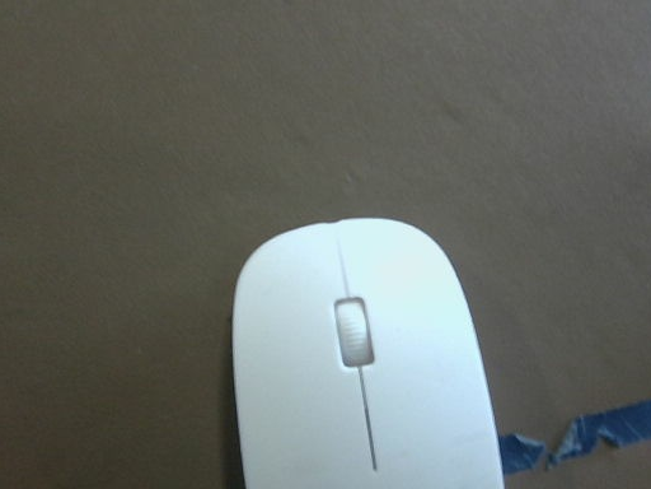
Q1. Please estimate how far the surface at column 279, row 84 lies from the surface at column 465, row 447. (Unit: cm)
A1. Roughly 10.0 centimetres

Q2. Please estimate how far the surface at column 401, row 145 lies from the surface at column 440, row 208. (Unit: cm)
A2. Roughly 1.9 centimetres

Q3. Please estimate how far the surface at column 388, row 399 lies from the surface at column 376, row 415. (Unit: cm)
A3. Roughly 0.4 centimetres

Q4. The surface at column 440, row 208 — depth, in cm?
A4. Roughly 15.5 centimetres

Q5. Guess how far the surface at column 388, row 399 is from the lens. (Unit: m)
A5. Roughly 0.128 metres

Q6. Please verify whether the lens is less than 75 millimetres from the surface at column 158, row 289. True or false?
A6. False

